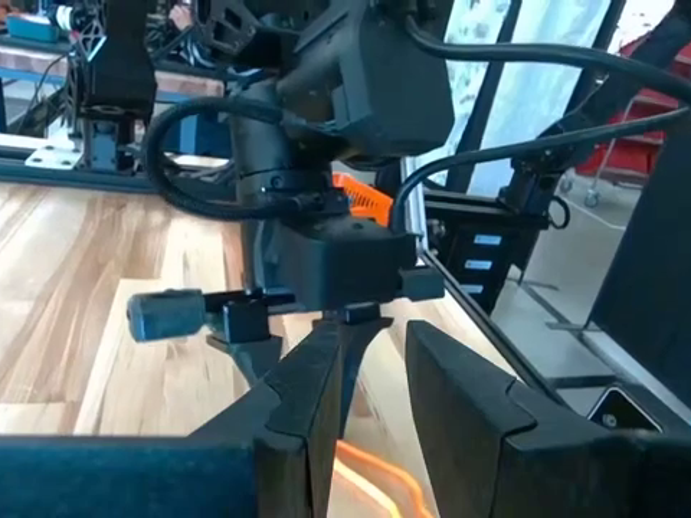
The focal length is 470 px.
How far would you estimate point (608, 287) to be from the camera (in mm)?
2144

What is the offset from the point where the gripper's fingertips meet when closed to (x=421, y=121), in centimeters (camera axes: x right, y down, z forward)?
(2.4, -7.9, 9.1)

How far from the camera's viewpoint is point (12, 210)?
17.94 inches

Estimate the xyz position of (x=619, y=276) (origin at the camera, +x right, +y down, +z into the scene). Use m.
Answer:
(1.211, 0.080, 2.073)

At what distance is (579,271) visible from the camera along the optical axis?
2918mm

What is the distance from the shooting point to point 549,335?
2.14 meters

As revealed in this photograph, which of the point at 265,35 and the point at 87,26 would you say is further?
the point at 87,26

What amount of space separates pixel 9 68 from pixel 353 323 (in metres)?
1.60

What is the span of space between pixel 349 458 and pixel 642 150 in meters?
4.71

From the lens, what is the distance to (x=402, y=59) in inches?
7.69

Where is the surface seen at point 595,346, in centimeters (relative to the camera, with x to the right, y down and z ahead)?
(112.8, 39.4, 211.7)

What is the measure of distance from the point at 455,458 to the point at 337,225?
6.42 inches

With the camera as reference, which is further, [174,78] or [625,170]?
[625,170]

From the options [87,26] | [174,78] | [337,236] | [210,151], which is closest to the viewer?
[337,236]

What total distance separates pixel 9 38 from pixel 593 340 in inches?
100.65

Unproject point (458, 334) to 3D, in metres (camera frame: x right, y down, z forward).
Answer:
(0.100, 0.067, 0.415)

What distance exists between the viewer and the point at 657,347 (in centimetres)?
189.2

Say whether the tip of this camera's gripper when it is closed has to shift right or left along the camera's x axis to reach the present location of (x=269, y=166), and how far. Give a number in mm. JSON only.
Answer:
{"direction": "left", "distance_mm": 47}

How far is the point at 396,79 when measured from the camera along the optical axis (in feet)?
0.63

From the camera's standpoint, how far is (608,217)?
377.1 centimetres

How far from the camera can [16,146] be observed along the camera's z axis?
1.880 ft

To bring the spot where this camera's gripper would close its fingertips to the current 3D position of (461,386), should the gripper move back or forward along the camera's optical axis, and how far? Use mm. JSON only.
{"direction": "back", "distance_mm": 37}

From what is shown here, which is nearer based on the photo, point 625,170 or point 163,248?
point 163,248

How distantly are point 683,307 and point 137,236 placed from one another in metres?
2.02

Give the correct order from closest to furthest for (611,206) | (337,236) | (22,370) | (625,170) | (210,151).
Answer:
(337,236) → (22,370) → (210,151) → (611,206) → (625,170)

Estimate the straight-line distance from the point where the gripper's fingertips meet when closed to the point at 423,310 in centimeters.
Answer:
33.7
